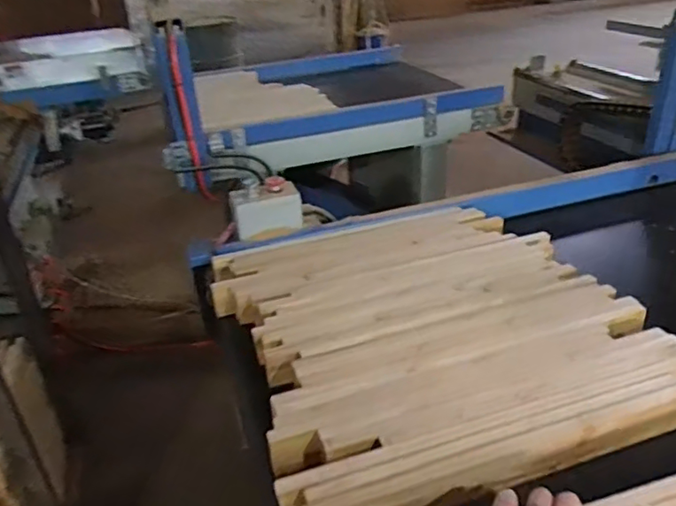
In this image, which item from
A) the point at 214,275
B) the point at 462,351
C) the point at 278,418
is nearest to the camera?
the point at 278,418

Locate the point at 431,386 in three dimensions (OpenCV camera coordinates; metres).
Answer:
(0.119, 0.169, 0.735)

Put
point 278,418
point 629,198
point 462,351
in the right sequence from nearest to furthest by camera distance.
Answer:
point 278,418 → point 462,351 → point 629,198

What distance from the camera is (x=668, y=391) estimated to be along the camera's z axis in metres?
0.710

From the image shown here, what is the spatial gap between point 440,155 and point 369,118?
0.307 metres

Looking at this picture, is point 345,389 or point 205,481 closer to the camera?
point 345,389

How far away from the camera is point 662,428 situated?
707mm

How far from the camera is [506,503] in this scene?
0.567 meters

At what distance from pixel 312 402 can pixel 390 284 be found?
0.288 metres

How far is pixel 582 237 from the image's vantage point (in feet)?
3.659

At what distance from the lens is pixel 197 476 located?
170.8 cm

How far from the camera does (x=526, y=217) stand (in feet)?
3.835

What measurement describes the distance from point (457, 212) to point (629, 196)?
435 mm

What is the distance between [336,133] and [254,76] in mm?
719

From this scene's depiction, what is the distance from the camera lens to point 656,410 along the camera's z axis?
0.700 m

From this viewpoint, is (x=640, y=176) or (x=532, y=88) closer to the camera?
(x=640, y=176)

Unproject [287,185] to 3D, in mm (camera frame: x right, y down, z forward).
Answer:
(-98, -131, 1107)

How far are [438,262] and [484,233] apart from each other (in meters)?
0.141

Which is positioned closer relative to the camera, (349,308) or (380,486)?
(380,486)

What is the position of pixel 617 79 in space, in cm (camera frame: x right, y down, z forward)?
(124.2, -77.6, 260.2)

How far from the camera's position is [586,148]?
2.467 metres

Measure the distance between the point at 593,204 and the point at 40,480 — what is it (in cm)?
149.2

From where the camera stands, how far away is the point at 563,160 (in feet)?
8.118
